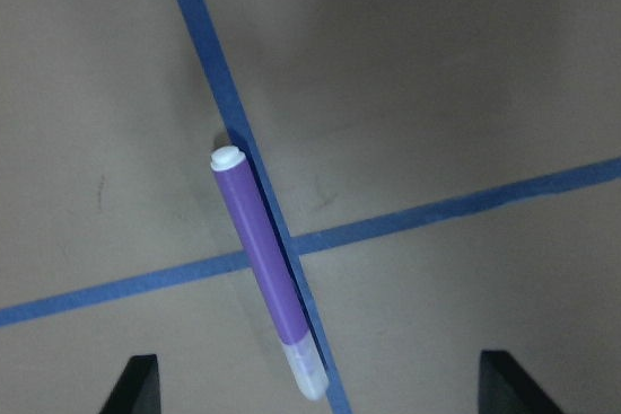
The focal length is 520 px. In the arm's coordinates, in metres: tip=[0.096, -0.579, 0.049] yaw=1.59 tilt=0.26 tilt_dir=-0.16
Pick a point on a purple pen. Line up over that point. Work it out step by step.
Purple pen: pixel (235, 179)
Where the gripper would land: (312, 250)
Error right in the image ≈ -0.030 m
Error up in the image ≈ 0.037 m
Image right, in the arm's axes = (cos(yaw), sin(yaw)) = (cos(1.59), sin(1.59)) = (-0.019, 1.000)
Image up, in the arm's axes = (-sin(yaw), cos(yaw)) = (-1.000, -0.019)
Move = error right * image right + error up * image up = -0.030 * (-0.019, 1.000) + 0.037 * (-1.000, -0.019) = (-0.036, -0.031) m
Target = tip + move = (0.096, -0.579) + (-0.036, -0.031) = (0.060, -0.610) m
Length of the move = sqrt((-0.036)^2 + (-0.031)^2) = 0.048 m
Lined up before moving (within 0.02 m)? 0.048 >= 0.02, so no
